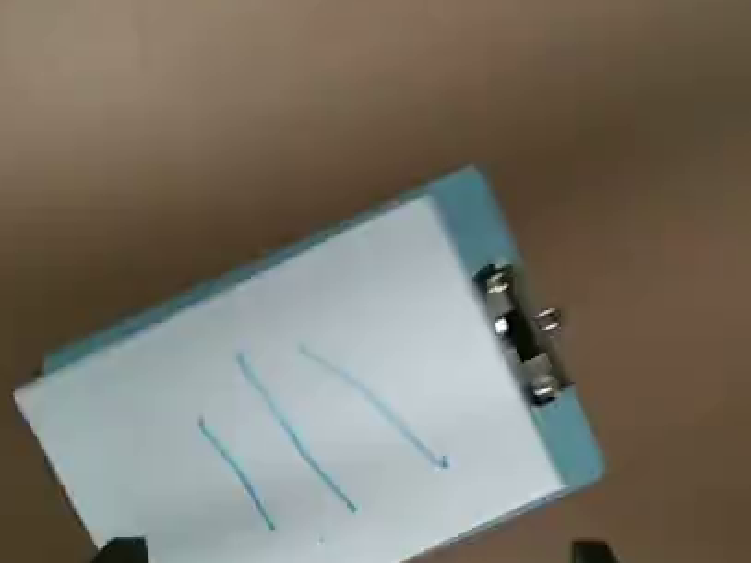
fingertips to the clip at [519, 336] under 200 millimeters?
No

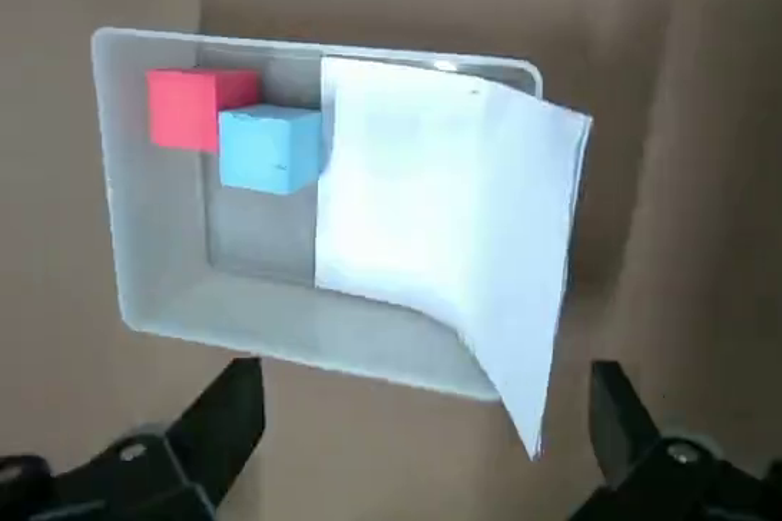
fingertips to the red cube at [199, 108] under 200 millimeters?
No

